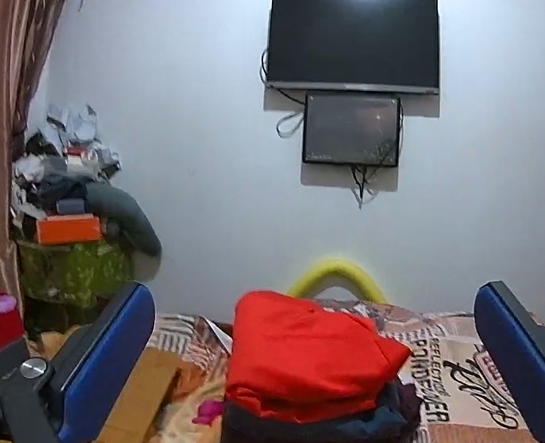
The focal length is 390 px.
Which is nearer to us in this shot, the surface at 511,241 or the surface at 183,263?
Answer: The surface at 511,241.
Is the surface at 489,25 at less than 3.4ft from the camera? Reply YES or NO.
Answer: NO.
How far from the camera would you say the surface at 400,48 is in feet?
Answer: 4.6ft.
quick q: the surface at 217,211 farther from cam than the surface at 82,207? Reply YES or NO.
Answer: YES.
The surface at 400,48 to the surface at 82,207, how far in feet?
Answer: 4.7ft.
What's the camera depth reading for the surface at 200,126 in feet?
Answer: 5.6ft.
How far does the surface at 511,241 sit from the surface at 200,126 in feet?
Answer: 4.9ft.
